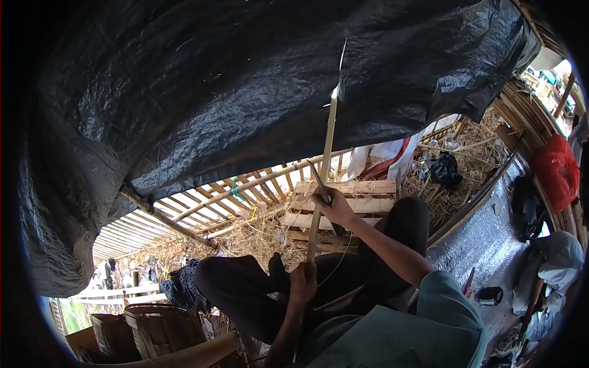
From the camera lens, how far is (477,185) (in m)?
1.241

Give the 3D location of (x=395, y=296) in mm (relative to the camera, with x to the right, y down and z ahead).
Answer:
(233, 303, 391)

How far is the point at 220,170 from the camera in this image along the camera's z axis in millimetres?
820

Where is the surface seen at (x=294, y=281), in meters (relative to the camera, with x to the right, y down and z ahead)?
(-0.030, 0.237, 0.404)

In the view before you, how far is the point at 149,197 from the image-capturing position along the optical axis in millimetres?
776

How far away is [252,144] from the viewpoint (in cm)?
69.8

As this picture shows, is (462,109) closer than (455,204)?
Yes

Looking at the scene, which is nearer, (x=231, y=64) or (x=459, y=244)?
(x=231, y=64)

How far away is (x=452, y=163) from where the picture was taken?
128.5cm

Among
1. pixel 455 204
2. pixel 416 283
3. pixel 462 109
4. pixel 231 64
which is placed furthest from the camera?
pixel 455 204

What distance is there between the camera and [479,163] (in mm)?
1343

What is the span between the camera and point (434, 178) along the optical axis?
1365 mm

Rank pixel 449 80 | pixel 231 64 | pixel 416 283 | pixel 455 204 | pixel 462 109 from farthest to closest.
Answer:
pixel 455 204 > pixel 462 109 > pixel 449 80 > pixel 231 64 > pixel 416 283

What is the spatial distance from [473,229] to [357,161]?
815 millimetres

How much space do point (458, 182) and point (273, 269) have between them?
162.5 centimetres

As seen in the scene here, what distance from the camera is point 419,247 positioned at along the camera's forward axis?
1.216ft

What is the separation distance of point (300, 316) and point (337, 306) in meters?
0.186

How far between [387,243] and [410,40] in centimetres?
61.5

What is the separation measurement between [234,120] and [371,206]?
790 millimetres

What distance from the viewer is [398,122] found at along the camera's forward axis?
0.837m

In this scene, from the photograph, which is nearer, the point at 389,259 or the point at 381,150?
the point at 389,259

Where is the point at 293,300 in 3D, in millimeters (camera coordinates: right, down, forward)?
(-31, 273, 371)

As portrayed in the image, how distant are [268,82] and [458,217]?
3.189ft
